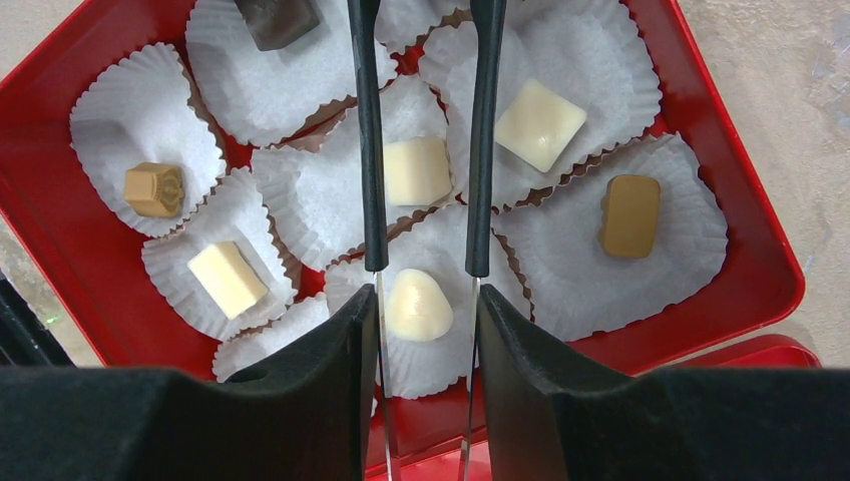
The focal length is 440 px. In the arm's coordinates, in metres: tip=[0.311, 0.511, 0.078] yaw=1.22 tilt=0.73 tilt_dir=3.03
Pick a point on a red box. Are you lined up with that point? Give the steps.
Red box: at (83, 248)
Going straight down, the gripper lands at: (450, 264)
Offset right in the picture ≈ -0.164 m
Offset up in the picture ≈ 0.006 m
Picture right, in the arm's axes = (cos(yaw), sin(yaw)) = (cos(1.22), sin(1.22)) = (0.344, 0.939)
Picture up, in the arm's axes = (-sin(yaw), cos(yaw)) = (-0.939, 0.344)
Move = offset right × picture right + offset up × picture up = -0.164 × (0.344, 0.939) + 0.006 × (-0.939, 0.344) = (-0.062, -0.152) m
New position = tip + move = (0.311, 0.511) + (-0.062, -0.152) = (0.249, 0.359) m
Distance to move = √((-0.062)² + (-0.152)²) = 0.164 m
Lined up (within 0.02 m)? 0.164 ≥ 0.02, so no
